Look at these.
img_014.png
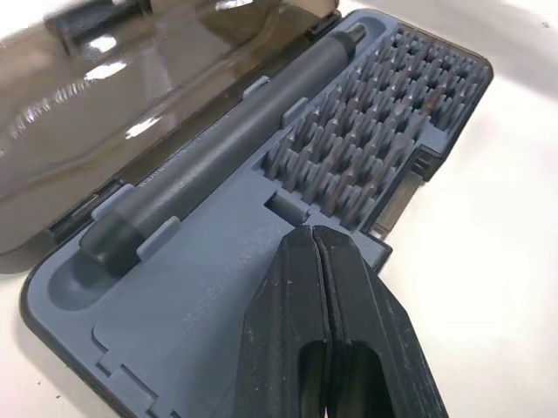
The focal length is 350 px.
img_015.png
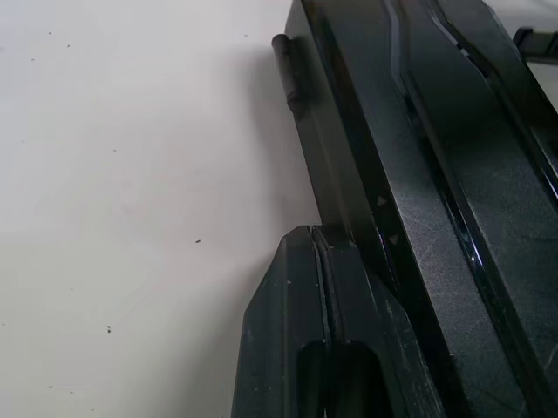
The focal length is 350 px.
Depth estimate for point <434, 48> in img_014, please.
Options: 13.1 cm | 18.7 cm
18.7 cm
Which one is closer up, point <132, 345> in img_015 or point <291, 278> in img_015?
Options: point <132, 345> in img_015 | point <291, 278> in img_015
point <291, 278> in img_015
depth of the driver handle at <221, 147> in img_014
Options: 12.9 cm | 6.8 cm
12.9 cm
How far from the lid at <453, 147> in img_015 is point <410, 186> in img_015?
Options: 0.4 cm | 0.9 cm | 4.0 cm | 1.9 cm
1.9 cm
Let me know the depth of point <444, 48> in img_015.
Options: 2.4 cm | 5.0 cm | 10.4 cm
10.4 cm
